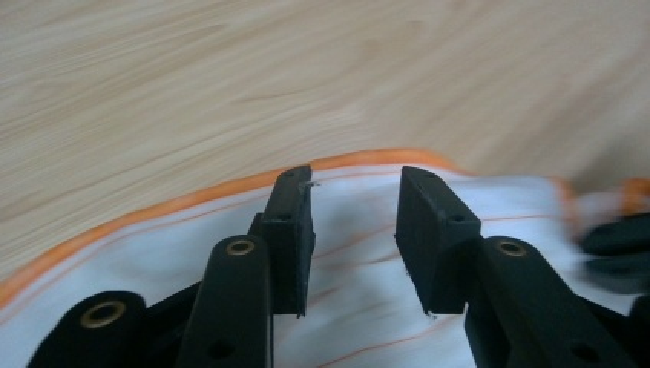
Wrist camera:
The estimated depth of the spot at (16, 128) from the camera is 0.158 m.
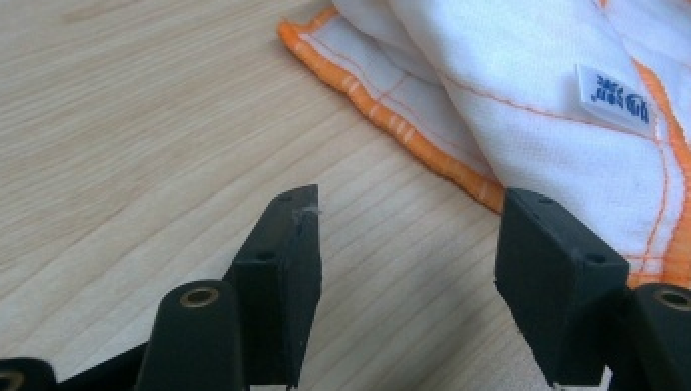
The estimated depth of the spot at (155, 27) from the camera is 0.174 m.
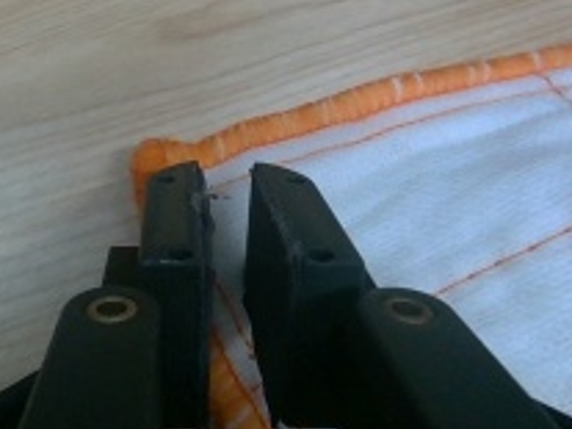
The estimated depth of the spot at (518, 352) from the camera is 0.124 m.
